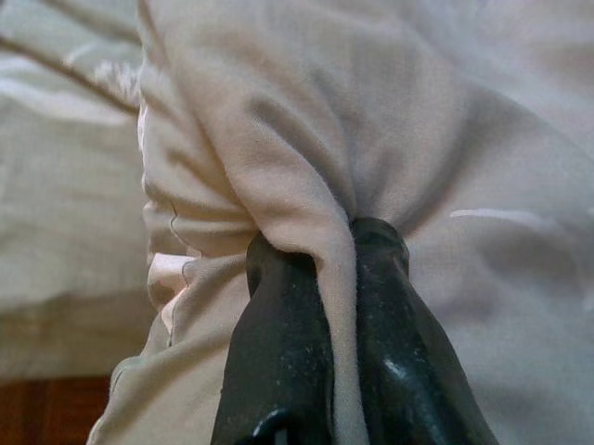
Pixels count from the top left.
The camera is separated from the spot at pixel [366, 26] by 10.2 centimetres.
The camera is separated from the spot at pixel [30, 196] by 21.7 centimetres.
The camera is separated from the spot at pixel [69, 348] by 22.3 centimetres.
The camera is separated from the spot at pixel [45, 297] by 21.2 centimetres.
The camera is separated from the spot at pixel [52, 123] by 22.5 centimetres.
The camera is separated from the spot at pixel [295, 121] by 8.2 centimetres.
